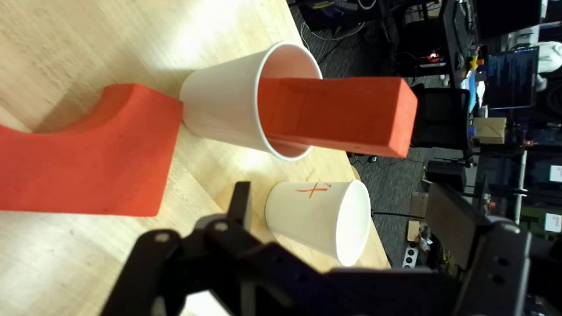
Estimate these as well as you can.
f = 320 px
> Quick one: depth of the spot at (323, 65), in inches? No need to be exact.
Its depth is about 106 inches.
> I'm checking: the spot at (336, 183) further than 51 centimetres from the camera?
No
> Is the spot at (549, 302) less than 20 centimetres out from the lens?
Yes
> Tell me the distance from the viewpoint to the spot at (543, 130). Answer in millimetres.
About 4470 millimetres from the camera.
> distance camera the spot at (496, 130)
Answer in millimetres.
Looks like 2835 millimetres.
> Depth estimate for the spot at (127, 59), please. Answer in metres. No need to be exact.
It's about 0.22 metres away.
